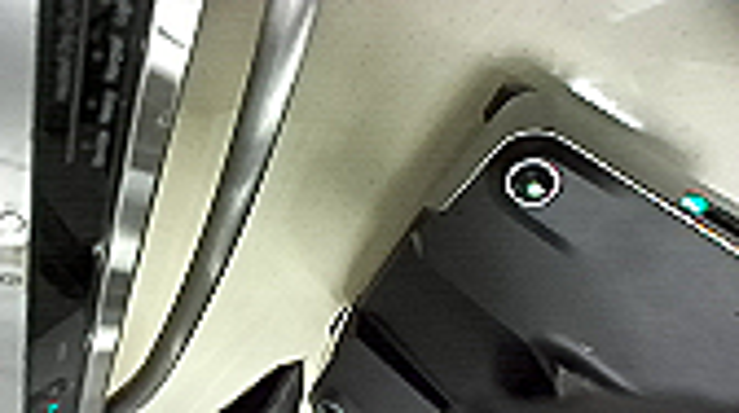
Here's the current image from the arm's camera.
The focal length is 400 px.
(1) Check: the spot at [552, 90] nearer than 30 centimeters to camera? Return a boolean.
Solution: false
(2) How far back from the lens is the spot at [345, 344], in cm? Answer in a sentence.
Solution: Seen from the camera, the spot at [345, 344] lies at a depth of 64.7 centimeters.
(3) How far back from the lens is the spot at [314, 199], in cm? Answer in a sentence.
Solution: Seen from the camera, the spot at [314, 199] lies at a depth of 88.8 centimeters.
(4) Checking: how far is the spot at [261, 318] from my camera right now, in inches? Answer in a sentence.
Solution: The camera is separated from the spot at [261, 318] by 44.2 inches.
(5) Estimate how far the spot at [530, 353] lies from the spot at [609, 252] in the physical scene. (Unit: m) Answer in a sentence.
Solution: As the crow flies, the spot at [609, 252] to the spot at [530, 353] is 0.187 meters.
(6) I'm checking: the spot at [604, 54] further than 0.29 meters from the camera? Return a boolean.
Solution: true
